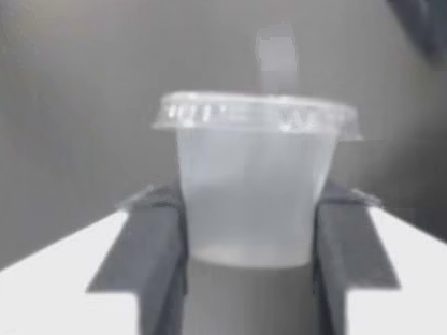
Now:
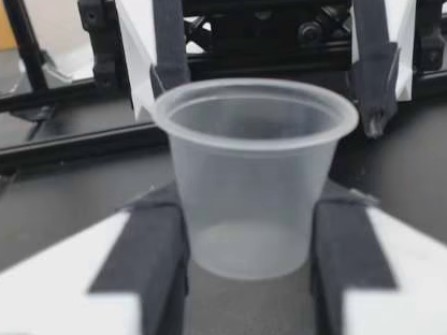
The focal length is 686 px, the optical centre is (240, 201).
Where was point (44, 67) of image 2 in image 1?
out of view
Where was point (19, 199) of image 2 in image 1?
out of view
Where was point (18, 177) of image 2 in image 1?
out of view
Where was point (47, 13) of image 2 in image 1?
out of view
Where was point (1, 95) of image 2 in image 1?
out of view
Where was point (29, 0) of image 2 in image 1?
out of view
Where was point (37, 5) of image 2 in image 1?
out of view
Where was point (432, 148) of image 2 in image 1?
out of view
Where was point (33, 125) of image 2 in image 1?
out of view
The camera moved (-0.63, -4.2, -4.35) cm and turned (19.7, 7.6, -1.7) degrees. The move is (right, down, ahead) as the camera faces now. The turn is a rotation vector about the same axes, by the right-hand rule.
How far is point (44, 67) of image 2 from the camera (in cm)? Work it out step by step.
In image 1: out of view, so can't triangulate
Depth by eye ≈ 82.9 cm
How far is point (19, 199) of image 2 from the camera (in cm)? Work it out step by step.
In image 1: out of view, so can't triangulate
Depth by eye ≈ 62.8 cm
